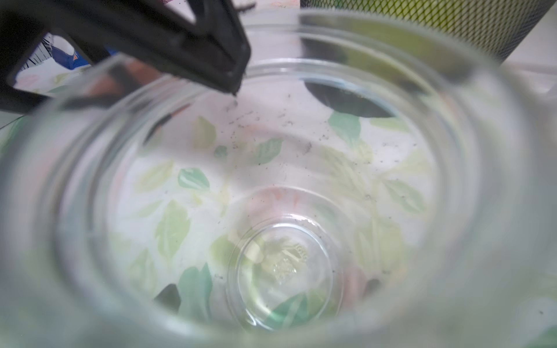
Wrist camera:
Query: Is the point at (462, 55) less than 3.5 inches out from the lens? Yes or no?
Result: No.
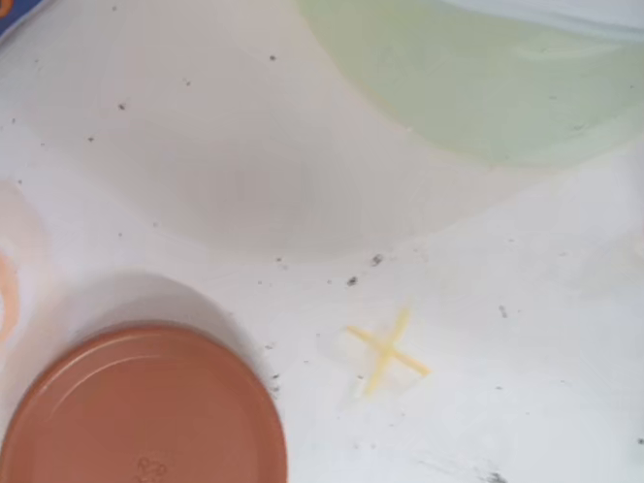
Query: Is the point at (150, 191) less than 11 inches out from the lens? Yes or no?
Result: Yes.
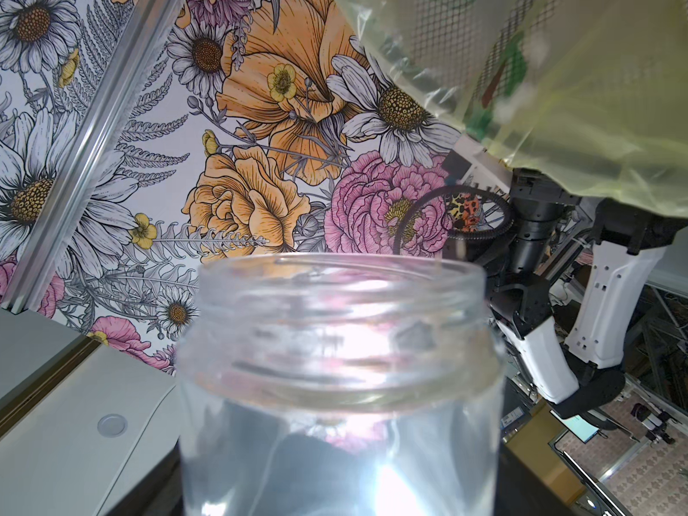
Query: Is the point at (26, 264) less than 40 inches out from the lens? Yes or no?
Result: Yes.
